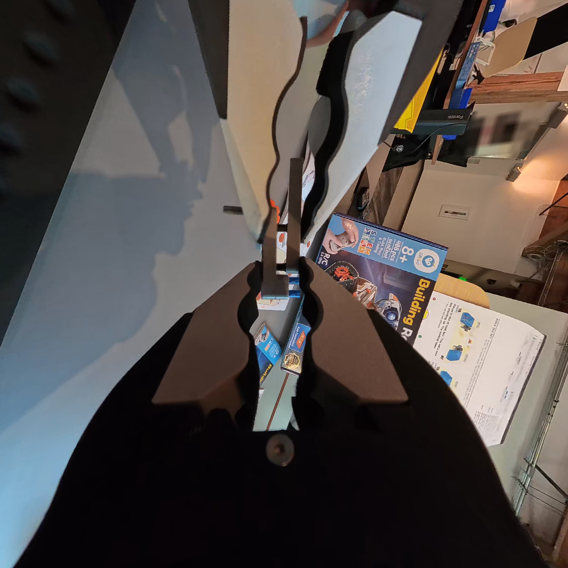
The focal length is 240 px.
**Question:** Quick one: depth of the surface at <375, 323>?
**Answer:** 88 millimeters.

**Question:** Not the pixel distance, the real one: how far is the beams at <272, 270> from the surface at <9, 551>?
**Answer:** 287 millimeters.

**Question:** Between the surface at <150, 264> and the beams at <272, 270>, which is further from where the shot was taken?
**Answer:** The surface at <150, 264>.

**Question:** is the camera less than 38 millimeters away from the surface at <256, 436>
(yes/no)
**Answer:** No.

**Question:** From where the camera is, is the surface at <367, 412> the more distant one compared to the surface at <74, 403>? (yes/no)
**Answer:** No.

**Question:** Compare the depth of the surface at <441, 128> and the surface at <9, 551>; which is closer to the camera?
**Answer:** The surface at <9, 551>.

